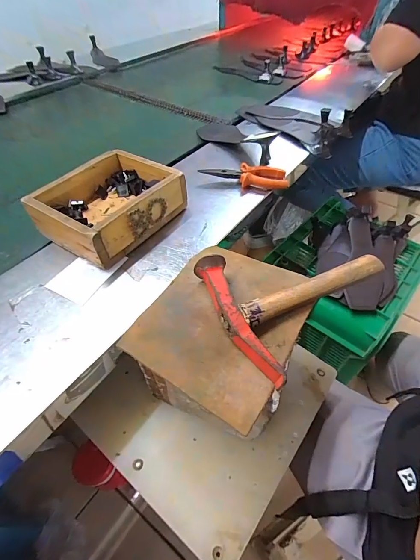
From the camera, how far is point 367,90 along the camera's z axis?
0.82 m

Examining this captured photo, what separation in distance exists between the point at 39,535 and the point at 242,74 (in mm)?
1468

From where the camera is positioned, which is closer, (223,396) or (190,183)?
(223,396)

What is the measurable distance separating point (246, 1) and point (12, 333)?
1494 mm

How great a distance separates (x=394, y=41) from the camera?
0.64 meters

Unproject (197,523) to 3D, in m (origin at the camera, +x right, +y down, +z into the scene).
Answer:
(-0.013, 0.264, 0.320)

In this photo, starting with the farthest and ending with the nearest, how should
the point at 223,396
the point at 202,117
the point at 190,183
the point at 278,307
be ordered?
the point at 202,117 > the point at 190,183 > the point at 278,307 > the point at 223,396

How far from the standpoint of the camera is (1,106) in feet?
2.58

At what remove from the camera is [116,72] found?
3.199 feet

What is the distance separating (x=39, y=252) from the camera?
426 mm

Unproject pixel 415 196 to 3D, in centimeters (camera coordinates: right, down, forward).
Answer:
(61.2, -25.0, 88.2)

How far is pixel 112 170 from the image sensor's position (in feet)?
1.62

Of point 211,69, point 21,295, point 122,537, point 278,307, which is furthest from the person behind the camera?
point 211,69

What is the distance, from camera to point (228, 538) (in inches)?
12.38

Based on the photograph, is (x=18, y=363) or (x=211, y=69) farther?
(x=211, y=69)

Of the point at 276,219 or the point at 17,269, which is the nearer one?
the point at 17,269

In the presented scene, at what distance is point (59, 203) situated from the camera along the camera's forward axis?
1.462 feet

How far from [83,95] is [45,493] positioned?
1162 millimetres

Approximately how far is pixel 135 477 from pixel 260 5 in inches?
63.44

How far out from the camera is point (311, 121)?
2.209ft

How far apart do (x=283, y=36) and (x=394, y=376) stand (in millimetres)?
1382

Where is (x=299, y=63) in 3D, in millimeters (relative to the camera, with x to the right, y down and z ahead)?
(314, -760, 1036)

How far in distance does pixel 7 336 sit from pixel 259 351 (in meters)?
0.28
